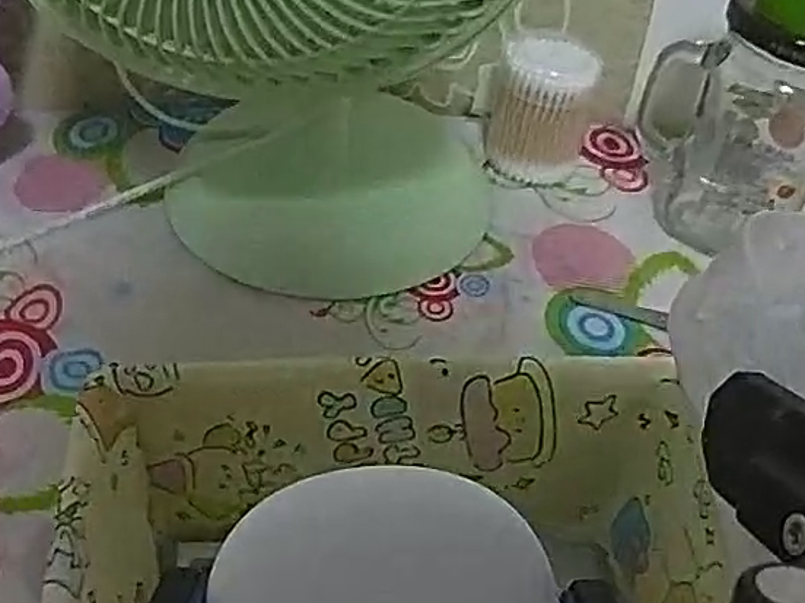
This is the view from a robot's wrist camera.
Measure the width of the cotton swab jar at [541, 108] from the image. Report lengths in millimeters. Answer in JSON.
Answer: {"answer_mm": 54}
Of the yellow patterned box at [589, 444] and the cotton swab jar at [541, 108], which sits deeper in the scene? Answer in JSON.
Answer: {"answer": "cotton swab jar"}
